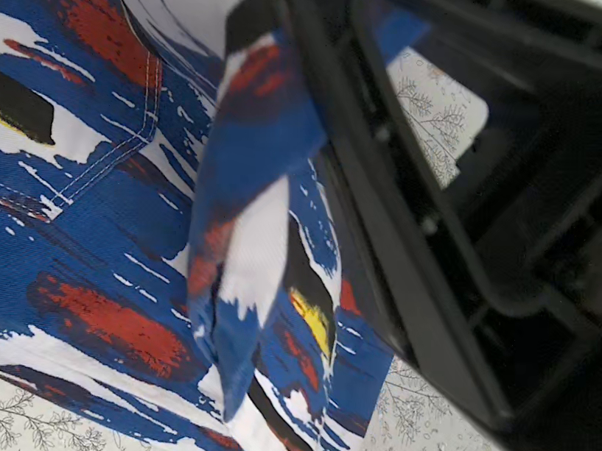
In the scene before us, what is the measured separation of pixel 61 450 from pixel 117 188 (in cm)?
15.2

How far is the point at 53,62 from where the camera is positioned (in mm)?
249

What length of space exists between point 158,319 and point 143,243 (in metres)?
0.046

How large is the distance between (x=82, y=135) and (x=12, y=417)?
0.156m

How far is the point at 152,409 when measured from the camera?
0.301 metres

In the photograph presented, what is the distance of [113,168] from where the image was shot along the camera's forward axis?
0.891 ft

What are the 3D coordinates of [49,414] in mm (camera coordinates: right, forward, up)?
(-148, 265, -105)

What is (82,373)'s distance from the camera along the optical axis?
0.876 feet

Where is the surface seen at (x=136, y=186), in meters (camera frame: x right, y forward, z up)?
(-0.098, 0.282, 0.022)

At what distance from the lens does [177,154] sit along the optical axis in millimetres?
299

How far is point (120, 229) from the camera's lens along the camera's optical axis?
0.902 feet

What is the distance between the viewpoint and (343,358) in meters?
0.426

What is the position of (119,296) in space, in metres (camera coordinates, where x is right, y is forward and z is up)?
(-0.107, 0.276, -0.039)

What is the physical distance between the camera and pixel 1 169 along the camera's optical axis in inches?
9.11

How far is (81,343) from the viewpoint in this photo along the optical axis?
264mm
